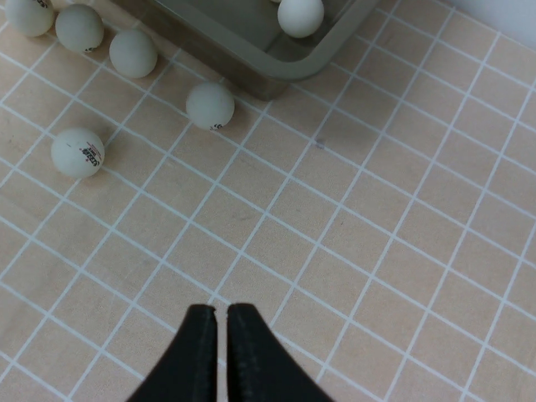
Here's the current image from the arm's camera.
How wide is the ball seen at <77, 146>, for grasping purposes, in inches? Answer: Approximately 1.5 in.
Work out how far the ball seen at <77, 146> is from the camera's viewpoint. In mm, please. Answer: Its depth is about 379 mm.
